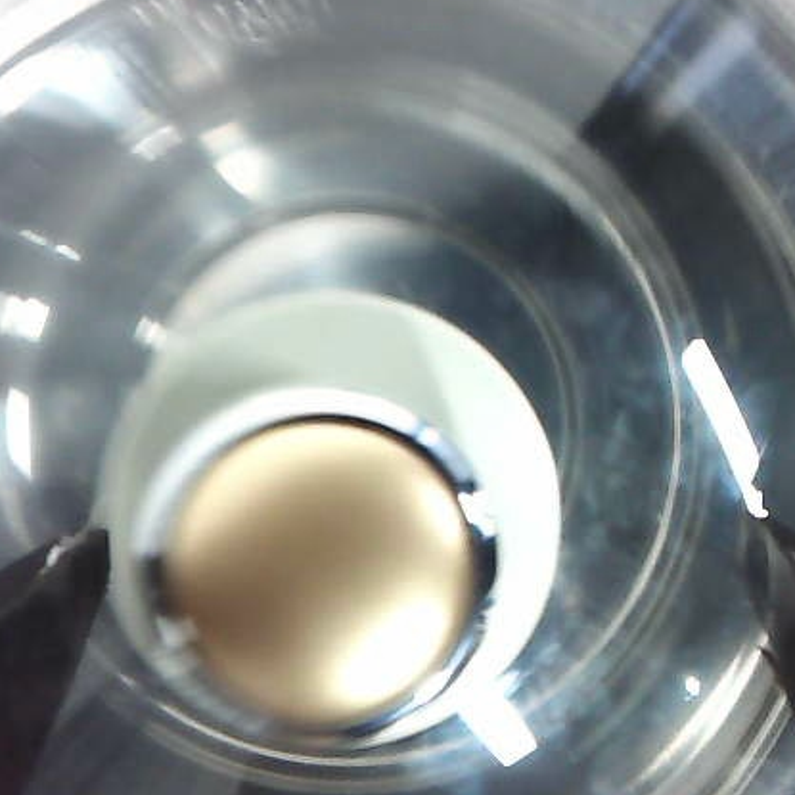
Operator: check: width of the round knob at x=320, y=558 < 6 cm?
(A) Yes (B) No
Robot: A
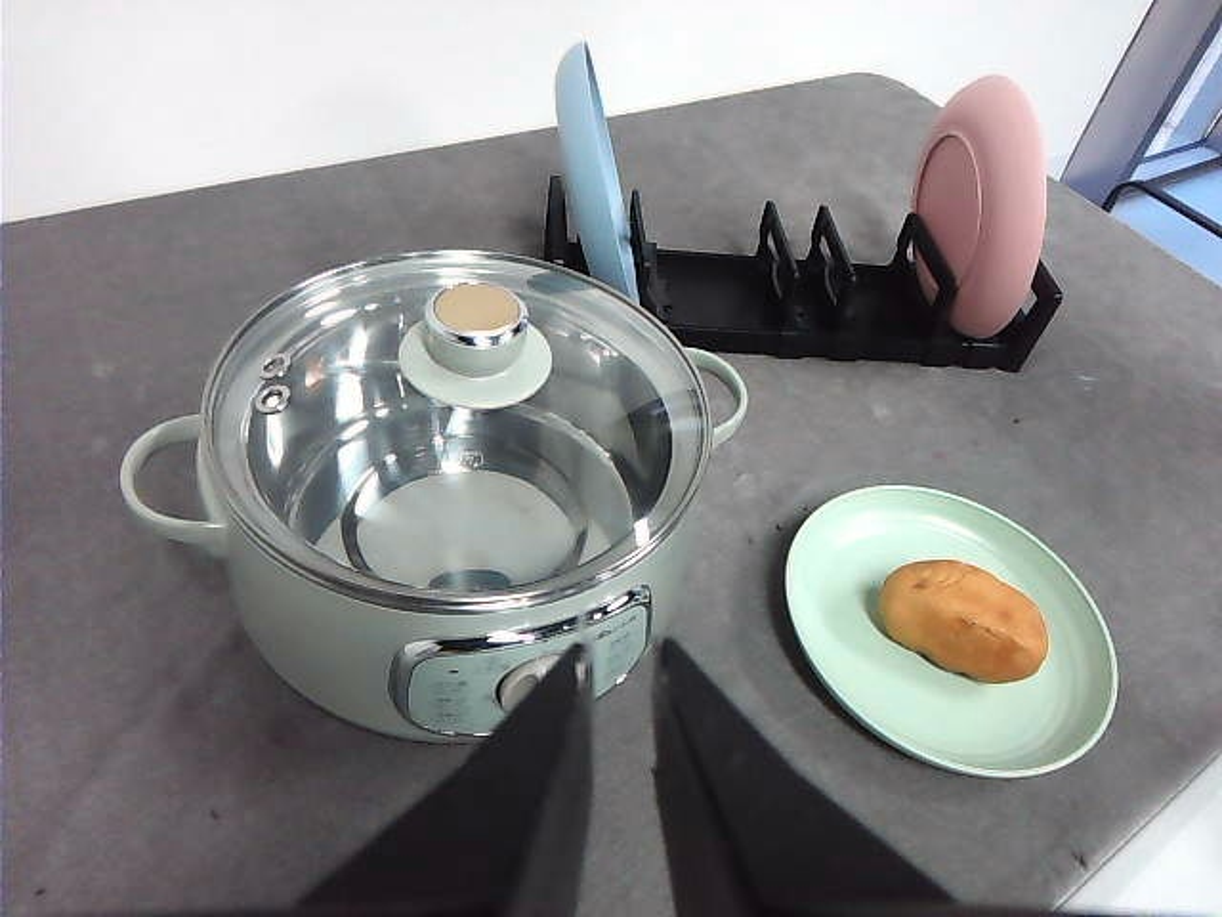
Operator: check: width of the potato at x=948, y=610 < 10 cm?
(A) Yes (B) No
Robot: A
